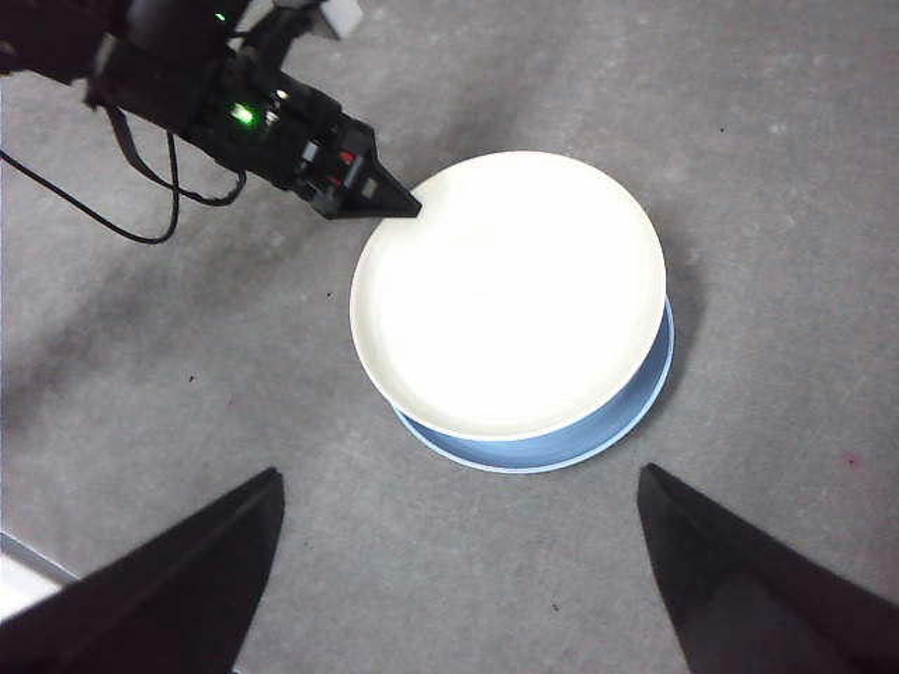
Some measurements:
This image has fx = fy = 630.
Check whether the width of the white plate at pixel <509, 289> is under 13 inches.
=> yes
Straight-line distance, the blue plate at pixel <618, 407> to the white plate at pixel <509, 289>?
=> 4.1 inches
